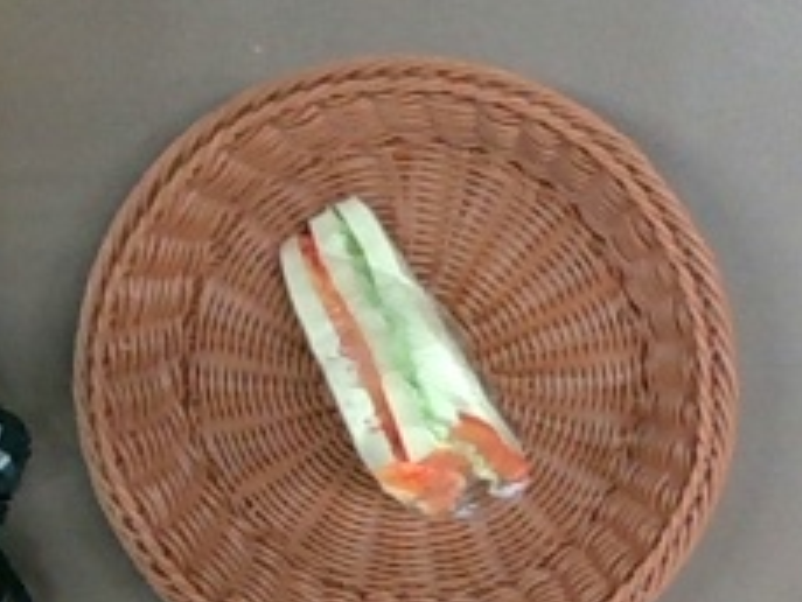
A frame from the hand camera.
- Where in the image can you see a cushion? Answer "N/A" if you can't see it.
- N/A
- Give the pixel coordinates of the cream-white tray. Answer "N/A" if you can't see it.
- N/A
- Across, is the sandwich bigger than 0.9 inches? Answer yes or no. Answer "N/A" if you can't see it.
- Yes.
